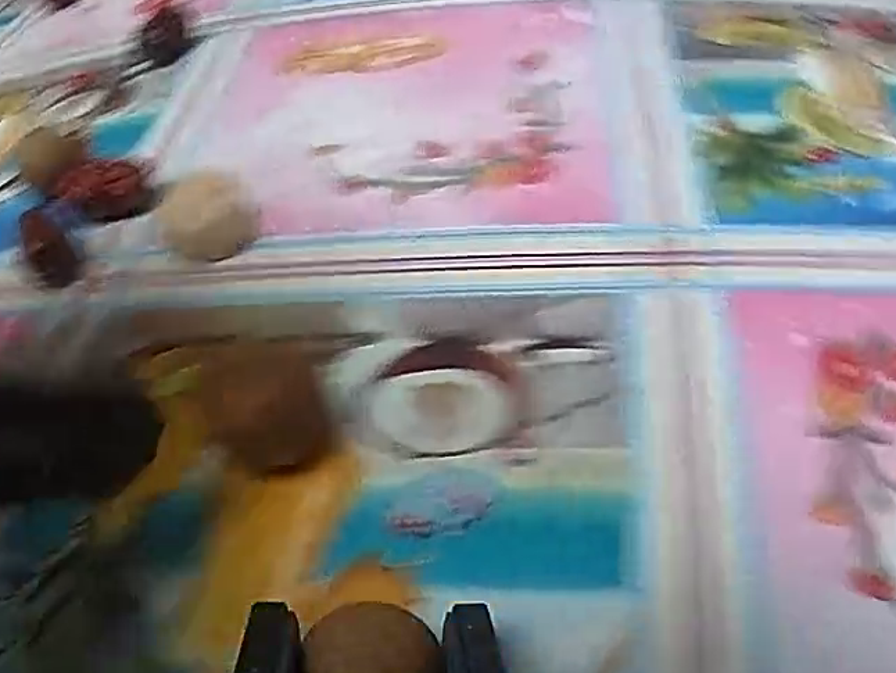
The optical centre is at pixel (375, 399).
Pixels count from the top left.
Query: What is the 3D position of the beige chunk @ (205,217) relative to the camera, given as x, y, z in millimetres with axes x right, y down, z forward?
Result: (-39, -46, 201)
